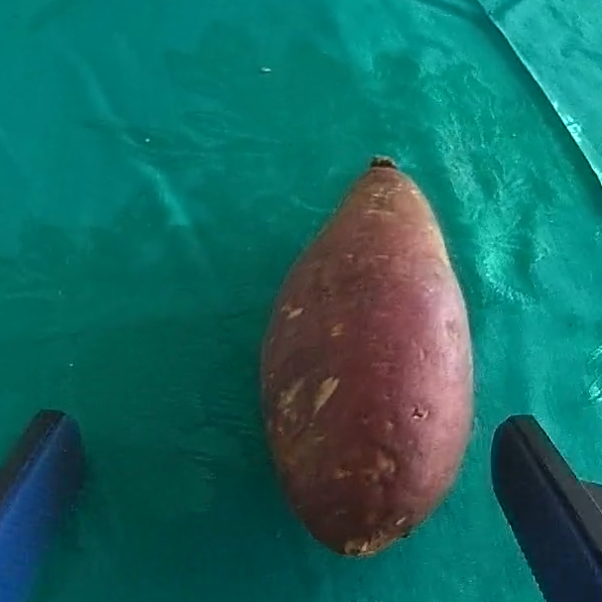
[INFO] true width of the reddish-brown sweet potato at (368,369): 3.8 centimetres
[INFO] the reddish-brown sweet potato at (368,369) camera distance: 9.6 centimetres
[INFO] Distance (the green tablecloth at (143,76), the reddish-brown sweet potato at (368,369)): 13.6 centimetres
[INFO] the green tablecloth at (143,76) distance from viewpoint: 19.2 centimetres
